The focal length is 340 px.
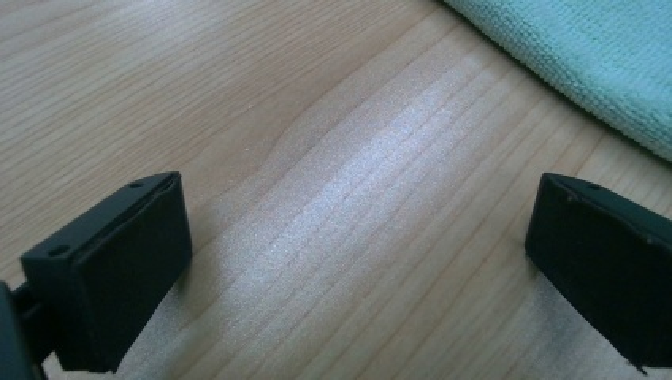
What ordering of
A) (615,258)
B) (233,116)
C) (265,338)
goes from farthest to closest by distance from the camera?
(233,116) → (265,338) → (615,258)

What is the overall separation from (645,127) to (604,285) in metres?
0.070

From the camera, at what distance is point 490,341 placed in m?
0.087

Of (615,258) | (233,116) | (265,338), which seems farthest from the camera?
(233,116)

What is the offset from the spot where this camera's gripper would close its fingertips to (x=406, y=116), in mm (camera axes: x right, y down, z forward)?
(13, -31, 1)

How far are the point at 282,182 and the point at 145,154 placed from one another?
0.045 metres

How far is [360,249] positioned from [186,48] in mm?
95

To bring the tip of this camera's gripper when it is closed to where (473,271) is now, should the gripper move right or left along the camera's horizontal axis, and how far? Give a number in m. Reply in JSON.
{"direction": "right", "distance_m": 0.027}

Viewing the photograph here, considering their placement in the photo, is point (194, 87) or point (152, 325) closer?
point (152, 325)

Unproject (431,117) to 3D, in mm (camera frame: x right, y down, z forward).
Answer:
(32, -24, 113)

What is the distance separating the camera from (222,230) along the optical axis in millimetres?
97

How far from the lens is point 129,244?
0.205 ft

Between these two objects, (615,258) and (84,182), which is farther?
(84,182)

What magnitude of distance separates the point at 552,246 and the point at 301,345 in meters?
0.064

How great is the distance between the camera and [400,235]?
9.8cm

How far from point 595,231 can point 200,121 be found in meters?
0.109

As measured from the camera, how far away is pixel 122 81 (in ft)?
0.384

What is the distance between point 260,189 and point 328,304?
0.127 feet

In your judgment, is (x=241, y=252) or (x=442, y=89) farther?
(x=442, y=89)

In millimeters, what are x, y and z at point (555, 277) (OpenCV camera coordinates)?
(51, 20, 78)

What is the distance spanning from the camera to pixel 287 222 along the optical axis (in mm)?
99

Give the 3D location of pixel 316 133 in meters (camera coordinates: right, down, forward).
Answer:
(-0.006, -0.018, 0.110)

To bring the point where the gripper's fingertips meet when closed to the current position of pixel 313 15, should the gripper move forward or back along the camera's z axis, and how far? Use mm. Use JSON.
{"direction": "forward", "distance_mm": 18}

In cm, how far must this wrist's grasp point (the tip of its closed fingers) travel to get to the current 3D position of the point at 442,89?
4.9

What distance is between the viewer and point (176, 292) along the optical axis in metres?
0.091

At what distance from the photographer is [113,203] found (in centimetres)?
6.6

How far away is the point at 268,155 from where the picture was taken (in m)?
0.107
